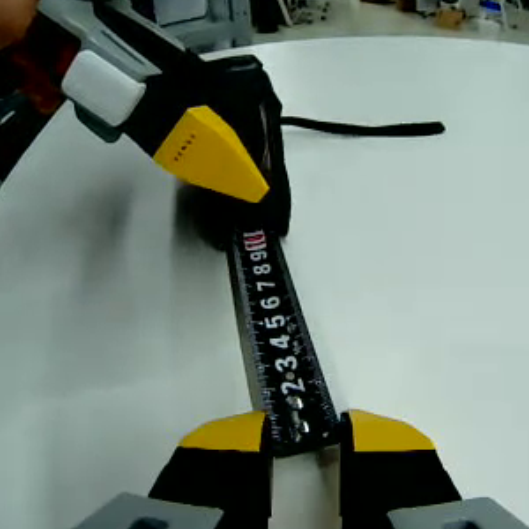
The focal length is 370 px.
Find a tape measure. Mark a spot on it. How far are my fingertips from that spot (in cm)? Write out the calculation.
Where the fingertips would meet: pixel (320, 402), depth ~ 12.5 cm
Tape measure: pixel (297, 404), depth ~ 11.2 cm
Ahead = object depth - fingertip depth = 11.2 - 12.5 = -1.3 cm
Right of the fingertips ~ -0.8 cm
Down from the fingertips ~ -0.6 cm
Straight-line distance = sqrt(ahead**2 + right**2 + down**2) = sqrt((-1.3)**2 + (-0.8)**2 + (-0.6)**2) = 1.6 cm
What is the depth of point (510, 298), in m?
0.165
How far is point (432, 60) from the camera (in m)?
0.456
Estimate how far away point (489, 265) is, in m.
0.182
